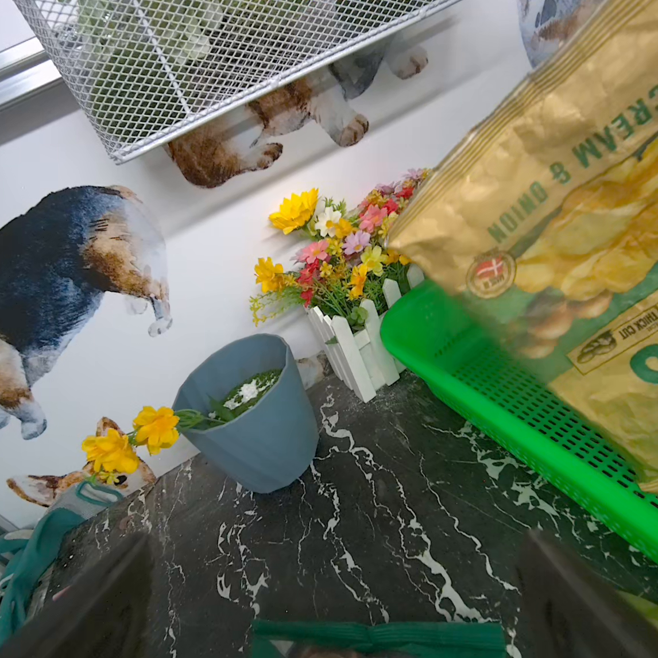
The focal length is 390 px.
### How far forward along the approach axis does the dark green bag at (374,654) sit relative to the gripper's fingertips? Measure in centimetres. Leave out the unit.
8.2

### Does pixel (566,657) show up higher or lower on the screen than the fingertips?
lower

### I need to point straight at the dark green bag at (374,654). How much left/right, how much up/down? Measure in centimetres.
right 2.3; down 21.8

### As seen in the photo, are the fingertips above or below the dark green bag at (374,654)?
above

